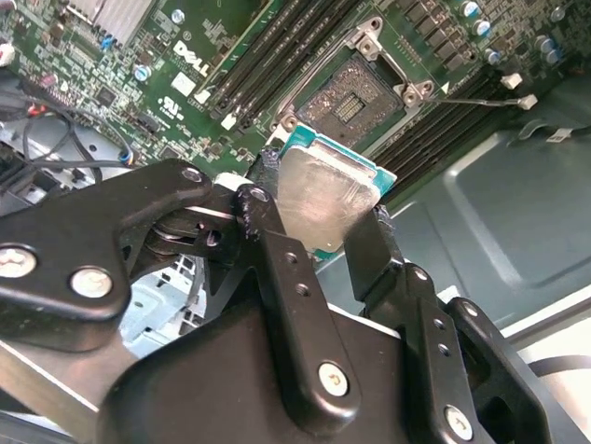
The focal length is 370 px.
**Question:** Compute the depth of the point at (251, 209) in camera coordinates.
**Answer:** 10.4 cm

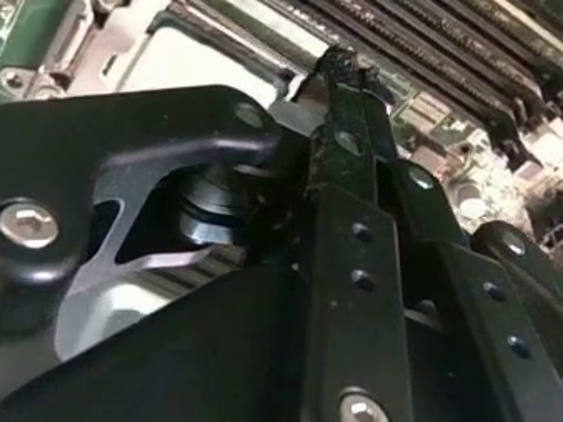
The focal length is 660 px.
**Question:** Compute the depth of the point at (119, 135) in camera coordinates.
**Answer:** 9.0 cm

